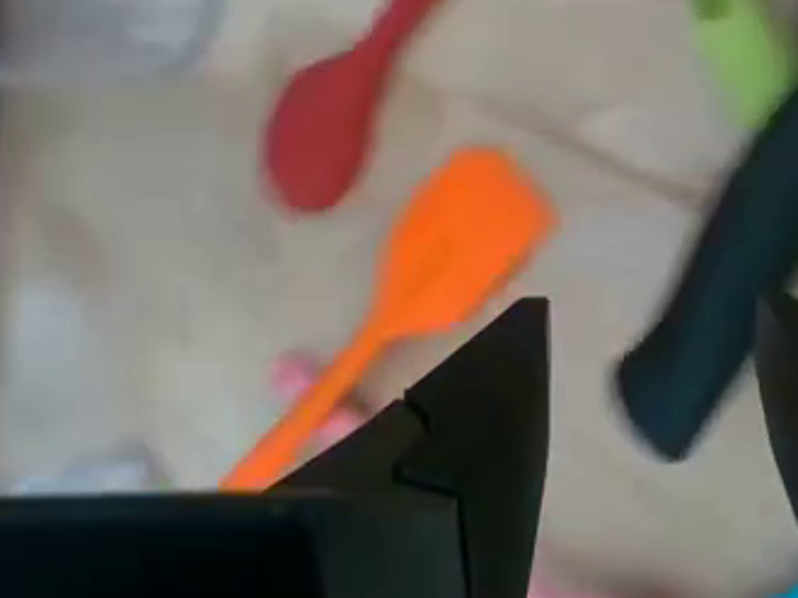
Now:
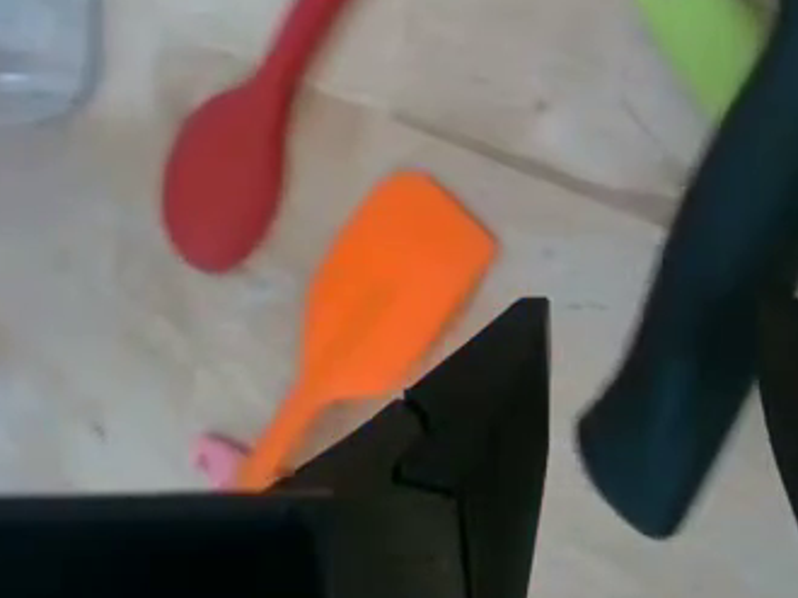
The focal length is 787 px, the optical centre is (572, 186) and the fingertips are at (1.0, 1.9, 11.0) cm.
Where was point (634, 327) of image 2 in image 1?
[661, 300]
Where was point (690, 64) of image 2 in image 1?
[732, 83]
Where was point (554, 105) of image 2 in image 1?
[615, 103]
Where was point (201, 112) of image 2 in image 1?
[301, 77]
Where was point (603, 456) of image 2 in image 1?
[631, 390]
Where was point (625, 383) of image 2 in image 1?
[652, 342]
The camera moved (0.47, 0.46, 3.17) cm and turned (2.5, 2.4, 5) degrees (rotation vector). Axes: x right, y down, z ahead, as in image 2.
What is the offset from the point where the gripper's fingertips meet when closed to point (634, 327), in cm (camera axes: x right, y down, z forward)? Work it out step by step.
In image 1: (661, 300)
Lens distortion: small
With the camera's turn undone = (661, 300) rotated by (-2.5, -2.4, -5) degrees = (639, 328)
Disparity in x = 639 - 634 = 5 px, too small to triangulate
Depth by eye ≈ 12.6 cm
Right of the camera = (x - centre x) × depth / focal length = (634 - 572) × 12.6 / 787 = 1.0 cm
Down from the camera = (y - centre y) × depth / focal length = (327 - 186) × 12.6 / 787 = 2.3 cm
Offset = (right, down, depth) - fingertips = (1.0, 2.3, 12.6) - (1.0, 1.9, 11.0) = (0.0, 0.4, 1.6) cm
Between the fingers? maybe
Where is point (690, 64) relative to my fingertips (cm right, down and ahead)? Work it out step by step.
In image 1: (732, 83)
Lens distortion: small
With the camera's turn undone = (732, 83) rotated by (-2.5, -2.4, -5) degrees = (689, 106)
Disparity in y = 106 - 64 = 42 px
Pixels from centre = 106 - 186 = -80 px
Depth = (focal length × move down - pixels from centre × move ahead) / disparity = (787 × 0.46 - (-80) × 3.17) / 42 = (362.02 - (-253.6)) / 42 = 615.62 / 42 = 14.7 cm
Right of the camera = (x - centre x) × depth / focal length = (690 - 572) × 14.7 / 787 = 2.2 cm
Down from the camera = (y - centre y) × depth / focal length = (64 - 186) × 14.7 / 787 = -2.3 cm
Offset = (right, down, depth) - fingertips = (2.2, -2.3, 14.7) - (1.0, 1.9, 11.0) = (1.2, -4.2, 3.7) cm
Between the fingers? no
